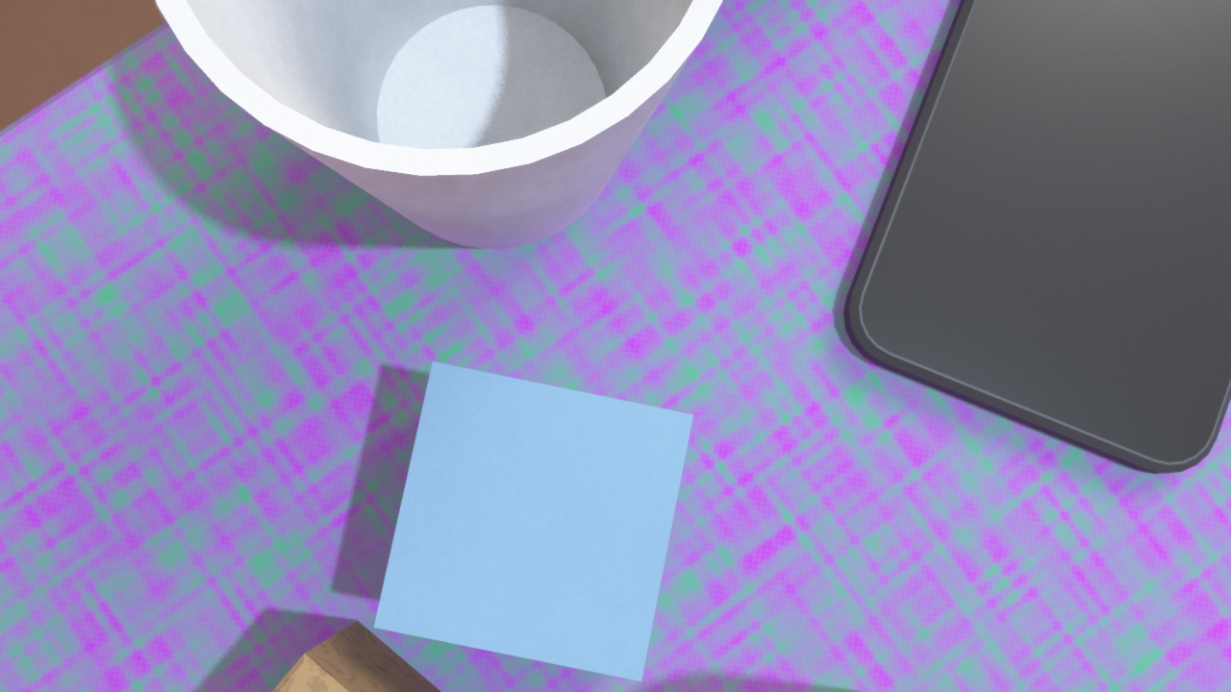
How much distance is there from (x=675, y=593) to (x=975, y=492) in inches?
2.36

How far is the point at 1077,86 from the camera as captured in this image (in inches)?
9.42

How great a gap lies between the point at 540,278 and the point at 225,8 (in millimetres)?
92

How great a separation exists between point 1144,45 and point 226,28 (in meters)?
0.17

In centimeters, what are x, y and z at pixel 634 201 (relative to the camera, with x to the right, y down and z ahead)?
(0.4, -2.8, 24.2)

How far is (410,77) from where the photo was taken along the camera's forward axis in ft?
0.79

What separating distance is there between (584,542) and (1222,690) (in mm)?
130

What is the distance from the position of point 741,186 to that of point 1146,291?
0.08m

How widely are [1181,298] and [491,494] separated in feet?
0.44

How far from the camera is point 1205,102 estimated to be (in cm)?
24.0

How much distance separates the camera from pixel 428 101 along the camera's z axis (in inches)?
9.41

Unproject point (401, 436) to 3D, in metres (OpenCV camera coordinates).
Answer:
(-0.040, 0.017, 0.236)

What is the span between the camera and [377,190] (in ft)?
0.56

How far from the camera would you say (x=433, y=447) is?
0.638 feet

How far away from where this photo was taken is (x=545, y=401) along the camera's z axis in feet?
0.64

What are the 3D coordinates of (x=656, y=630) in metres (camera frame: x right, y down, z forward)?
(0.008, 0.053, 0.233)

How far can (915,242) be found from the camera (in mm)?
235

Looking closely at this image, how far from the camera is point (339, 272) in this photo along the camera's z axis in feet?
0.78
